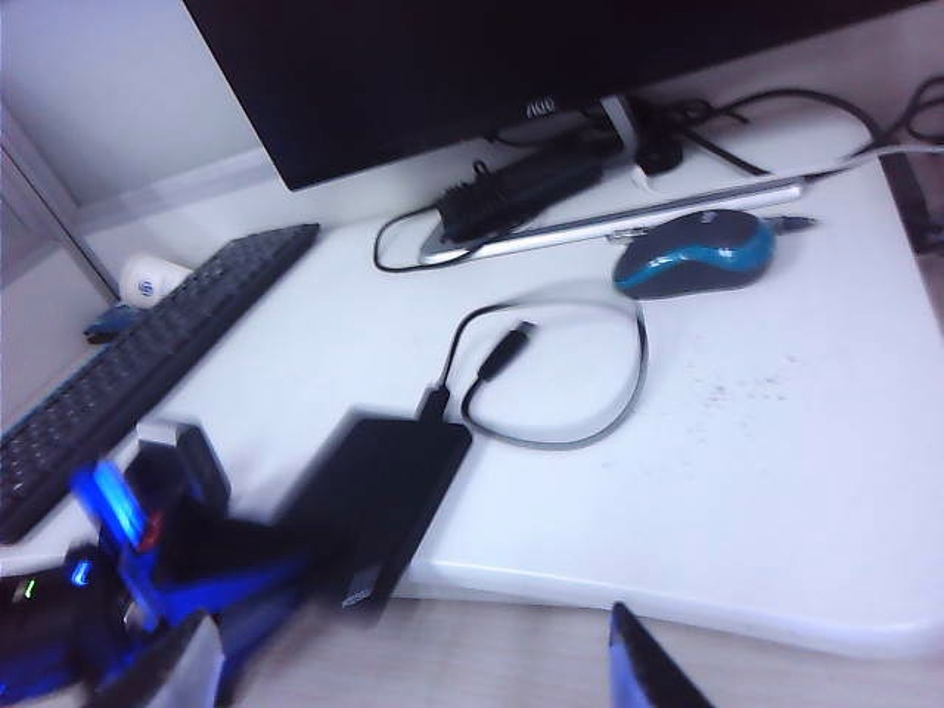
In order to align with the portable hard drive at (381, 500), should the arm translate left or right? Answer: Left
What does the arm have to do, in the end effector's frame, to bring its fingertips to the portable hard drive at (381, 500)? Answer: 4.7 centimetres to the left, then 16.6 centimetres down, then 19.3 centimetres forward
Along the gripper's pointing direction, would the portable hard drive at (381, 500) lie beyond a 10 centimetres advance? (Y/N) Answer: Y
